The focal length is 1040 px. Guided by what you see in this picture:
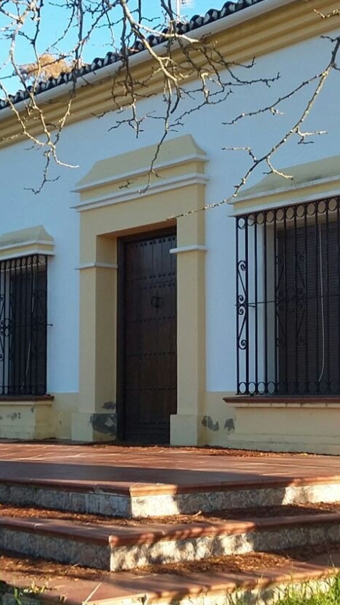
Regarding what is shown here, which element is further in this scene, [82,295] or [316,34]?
[82,295]

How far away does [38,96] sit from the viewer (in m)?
11.1

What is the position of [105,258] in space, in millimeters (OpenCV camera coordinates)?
(-678, -458, 10946)

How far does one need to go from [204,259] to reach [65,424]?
2.70 metres

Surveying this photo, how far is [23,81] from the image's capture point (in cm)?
488

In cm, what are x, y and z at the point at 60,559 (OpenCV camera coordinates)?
(-49, 113, 459)

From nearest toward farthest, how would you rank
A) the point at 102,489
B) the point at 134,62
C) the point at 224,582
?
1. the point at 224,582
2. the point at 102,489
3. the point at 134,62

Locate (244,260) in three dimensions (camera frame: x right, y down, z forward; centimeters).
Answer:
(66, -37, 918)

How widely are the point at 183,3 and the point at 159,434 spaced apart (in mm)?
4997

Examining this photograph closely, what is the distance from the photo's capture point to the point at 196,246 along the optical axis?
9614 millimetres

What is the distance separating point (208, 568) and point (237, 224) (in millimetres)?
5136

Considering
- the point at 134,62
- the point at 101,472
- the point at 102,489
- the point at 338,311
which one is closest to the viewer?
the point at 102,489

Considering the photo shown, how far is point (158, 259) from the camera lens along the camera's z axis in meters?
10.7

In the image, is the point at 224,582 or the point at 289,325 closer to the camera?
the point at 224,582

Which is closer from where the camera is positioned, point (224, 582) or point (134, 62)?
point (224, 582)

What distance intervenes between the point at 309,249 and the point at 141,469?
3215 millimetres

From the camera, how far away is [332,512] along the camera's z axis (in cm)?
531

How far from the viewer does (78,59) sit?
5351 millimetres

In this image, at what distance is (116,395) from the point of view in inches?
427

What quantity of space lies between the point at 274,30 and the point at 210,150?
1.28 m

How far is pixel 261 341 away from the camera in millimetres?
9048

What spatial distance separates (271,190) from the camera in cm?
878

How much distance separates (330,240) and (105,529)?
15.3ft
